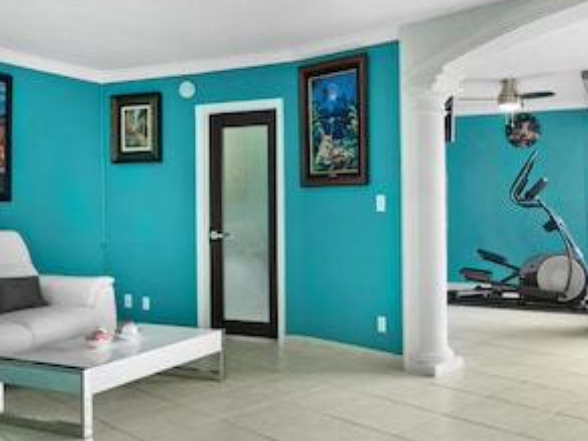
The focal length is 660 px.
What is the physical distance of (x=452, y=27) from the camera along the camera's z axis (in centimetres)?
430

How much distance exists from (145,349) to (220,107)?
266cm

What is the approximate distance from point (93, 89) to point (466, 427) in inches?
181

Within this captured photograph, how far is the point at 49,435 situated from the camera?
352cm

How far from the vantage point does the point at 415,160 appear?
4591 millimetres

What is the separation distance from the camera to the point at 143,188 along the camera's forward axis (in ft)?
20.5

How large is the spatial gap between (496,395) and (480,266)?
5109mm

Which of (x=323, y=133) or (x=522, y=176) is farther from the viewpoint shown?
(x=522, y=176)

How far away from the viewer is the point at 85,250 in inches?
246

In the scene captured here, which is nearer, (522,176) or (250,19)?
(250,19)

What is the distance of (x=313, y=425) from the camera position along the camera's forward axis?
3.50m

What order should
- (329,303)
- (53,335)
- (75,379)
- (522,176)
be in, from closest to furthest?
(75,379) → (53,335) → (329,303) → (522,176)

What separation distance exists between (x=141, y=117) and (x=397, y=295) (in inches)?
117

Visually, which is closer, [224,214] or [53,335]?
[53,335]

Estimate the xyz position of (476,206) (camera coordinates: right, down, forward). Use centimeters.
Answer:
(256, -20, 894)

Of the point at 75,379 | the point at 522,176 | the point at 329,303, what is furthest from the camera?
the point at 522,176

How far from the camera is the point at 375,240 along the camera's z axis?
16.3ft

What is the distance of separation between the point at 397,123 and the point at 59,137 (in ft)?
10.0

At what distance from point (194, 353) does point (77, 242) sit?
8.27ft

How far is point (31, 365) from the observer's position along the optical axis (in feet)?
11.8

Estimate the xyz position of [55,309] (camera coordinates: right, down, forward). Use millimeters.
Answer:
(-1677, 629, 4873)

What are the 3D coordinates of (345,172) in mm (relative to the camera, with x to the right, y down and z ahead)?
(417, -380, 5126)

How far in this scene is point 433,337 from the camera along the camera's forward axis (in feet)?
14.8
